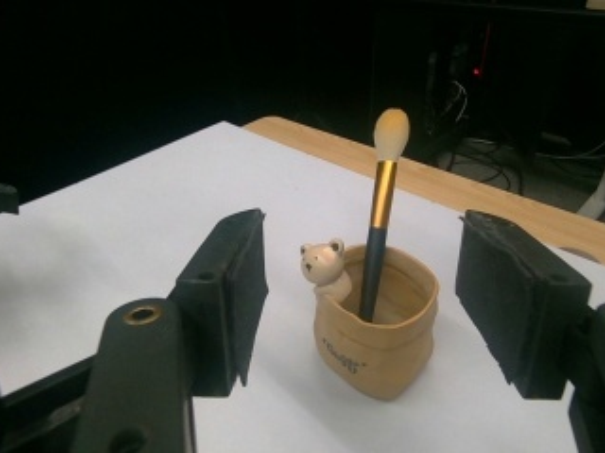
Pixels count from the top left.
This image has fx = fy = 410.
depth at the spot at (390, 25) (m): 1.37
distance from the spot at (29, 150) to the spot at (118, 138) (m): 0.21
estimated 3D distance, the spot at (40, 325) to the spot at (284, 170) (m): 0.31
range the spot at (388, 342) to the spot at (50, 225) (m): 0.44
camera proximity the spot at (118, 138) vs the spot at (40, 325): spot at (40, 325)
